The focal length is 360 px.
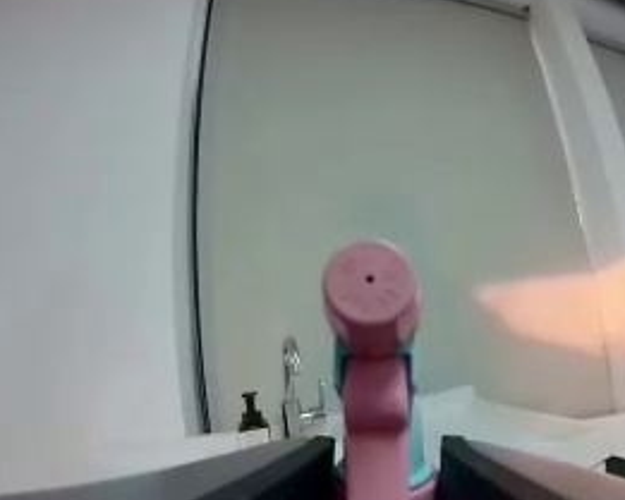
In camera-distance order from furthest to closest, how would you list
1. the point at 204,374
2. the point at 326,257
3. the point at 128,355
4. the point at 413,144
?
the point at 413,144, the point at 326,257, the point at 204,374, the point at 128,355

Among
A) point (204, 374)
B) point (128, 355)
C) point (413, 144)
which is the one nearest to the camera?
point (128, 355)

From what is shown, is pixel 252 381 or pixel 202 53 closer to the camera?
pixel 252 381

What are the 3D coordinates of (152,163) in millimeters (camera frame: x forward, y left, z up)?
(981, 444, 234)

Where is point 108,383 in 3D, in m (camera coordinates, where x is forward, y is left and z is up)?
(0.826, 0.504, -0.315)

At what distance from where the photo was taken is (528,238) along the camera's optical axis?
1.256 meters

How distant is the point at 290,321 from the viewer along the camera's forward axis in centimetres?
107.4

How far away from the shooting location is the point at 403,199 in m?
1.225

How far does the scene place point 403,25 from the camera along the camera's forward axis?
1458mm

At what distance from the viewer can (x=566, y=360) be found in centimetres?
113.9

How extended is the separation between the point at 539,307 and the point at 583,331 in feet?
0.839

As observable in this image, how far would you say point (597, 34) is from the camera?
169.3 centimetres

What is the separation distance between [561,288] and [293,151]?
3.824 ft

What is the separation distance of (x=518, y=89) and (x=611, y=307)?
3.643 ft

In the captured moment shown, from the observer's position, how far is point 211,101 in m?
1.243

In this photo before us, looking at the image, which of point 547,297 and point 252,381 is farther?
point 547,297

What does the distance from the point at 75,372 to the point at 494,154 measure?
5.201 feet

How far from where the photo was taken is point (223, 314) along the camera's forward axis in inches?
41.85

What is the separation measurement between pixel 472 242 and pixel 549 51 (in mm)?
1235

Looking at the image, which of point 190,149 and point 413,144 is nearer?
point 190,149

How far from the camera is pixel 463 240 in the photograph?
1214 millimetres

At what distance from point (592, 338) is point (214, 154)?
162.0 cm

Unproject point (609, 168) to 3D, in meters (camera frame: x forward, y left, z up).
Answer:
(1.208, -1.259, 0.375)
